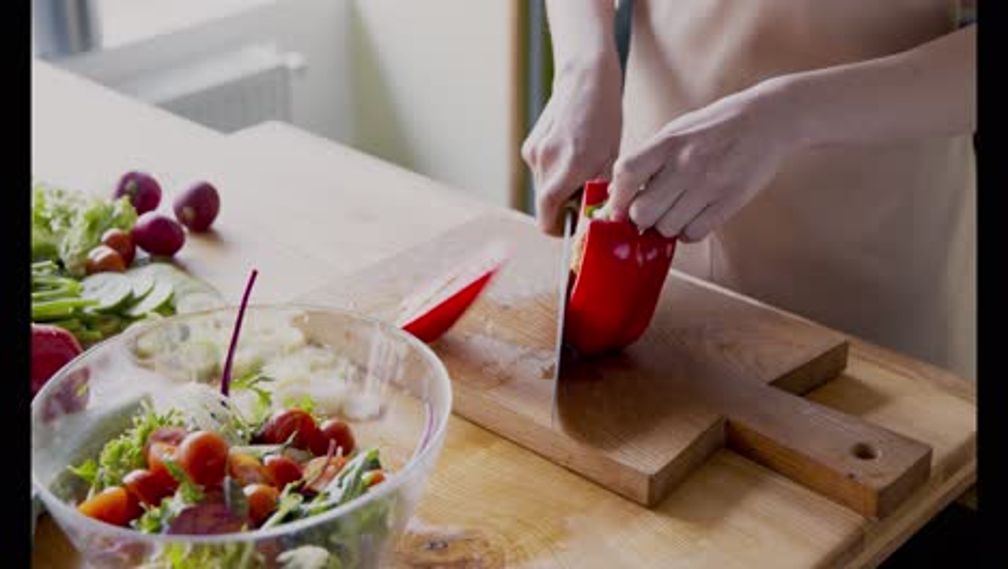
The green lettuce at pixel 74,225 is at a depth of 186.3 centimetres.
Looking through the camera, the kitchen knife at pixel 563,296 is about 164.5 centimetres away.
